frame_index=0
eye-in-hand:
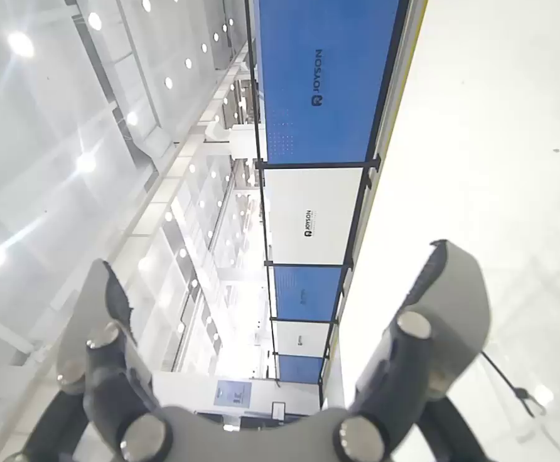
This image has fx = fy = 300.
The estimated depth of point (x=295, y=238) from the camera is 3.18 metres.
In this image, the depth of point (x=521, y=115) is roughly 0.21 metres.
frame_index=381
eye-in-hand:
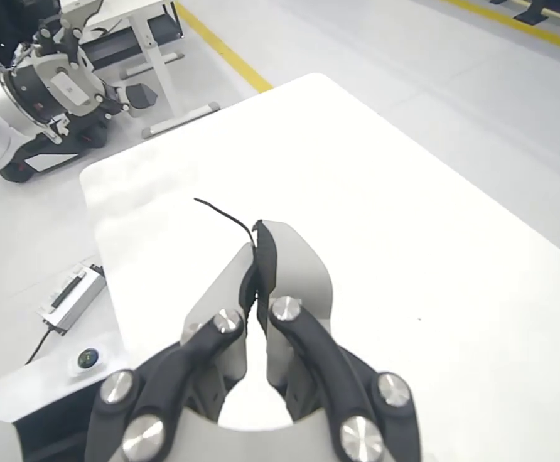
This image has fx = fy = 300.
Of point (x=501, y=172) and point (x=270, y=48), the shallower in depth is point (x=501, y=172).
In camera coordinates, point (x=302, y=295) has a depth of 0.10 metres.
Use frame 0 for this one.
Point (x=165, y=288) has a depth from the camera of 6.72 metres.
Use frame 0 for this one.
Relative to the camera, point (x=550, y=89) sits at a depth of 0.18 metres.
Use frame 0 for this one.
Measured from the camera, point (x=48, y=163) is 4.05 metres away.
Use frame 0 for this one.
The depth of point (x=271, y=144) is 2.50 metres.
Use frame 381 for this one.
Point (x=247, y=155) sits 0.54 metres from the camera.
